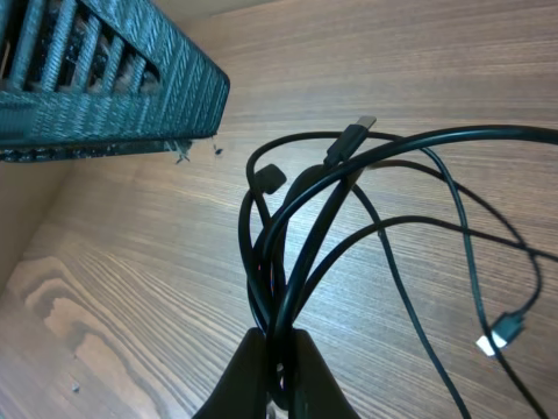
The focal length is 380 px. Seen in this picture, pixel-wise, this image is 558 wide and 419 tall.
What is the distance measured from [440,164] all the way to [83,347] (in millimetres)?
537

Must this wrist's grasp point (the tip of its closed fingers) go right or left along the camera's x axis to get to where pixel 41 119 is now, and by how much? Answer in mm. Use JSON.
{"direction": "left", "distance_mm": 44}

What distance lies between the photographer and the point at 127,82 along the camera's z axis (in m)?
0.076

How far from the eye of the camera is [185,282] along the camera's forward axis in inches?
19.24

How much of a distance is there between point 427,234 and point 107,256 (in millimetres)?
492

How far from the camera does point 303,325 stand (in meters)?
0.376

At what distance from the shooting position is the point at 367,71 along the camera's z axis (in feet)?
1.538

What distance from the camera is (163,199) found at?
23.16 inches

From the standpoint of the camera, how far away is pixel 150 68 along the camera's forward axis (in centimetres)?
7.7

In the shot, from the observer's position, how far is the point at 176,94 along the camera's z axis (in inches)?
3.15

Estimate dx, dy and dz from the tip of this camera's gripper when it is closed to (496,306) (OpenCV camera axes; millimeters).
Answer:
(172, 42, 200)

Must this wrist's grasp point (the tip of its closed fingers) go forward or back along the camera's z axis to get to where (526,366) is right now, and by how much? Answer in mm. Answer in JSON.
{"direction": "forward", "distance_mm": 176}

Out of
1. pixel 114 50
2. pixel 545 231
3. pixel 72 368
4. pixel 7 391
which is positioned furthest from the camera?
pixel 7 391

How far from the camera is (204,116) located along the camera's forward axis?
8.4 cm

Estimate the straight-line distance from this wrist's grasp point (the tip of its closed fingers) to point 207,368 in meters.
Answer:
0.361

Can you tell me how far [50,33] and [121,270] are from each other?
0.555m

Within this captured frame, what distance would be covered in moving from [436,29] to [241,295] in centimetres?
38.4

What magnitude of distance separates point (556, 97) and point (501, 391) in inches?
10.13

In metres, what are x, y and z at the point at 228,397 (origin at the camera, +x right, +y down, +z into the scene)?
(-0.008, 0.030, 0.060)

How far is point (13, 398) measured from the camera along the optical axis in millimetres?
589

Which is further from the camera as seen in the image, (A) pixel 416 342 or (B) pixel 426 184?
(B) pixel 426 184

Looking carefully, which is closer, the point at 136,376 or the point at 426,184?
the point at 426,184

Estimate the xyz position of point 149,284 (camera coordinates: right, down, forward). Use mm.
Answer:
(-180, 104, 524)

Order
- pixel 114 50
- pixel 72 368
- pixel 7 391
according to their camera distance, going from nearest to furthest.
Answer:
1. pixel 114 50
2. pixel 72 368
3. pixel 7 391

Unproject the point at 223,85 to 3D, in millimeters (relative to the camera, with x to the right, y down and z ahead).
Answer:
(-12, -28, 85)

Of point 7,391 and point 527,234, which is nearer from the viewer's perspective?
point 527,234

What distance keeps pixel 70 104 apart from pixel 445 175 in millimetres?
350
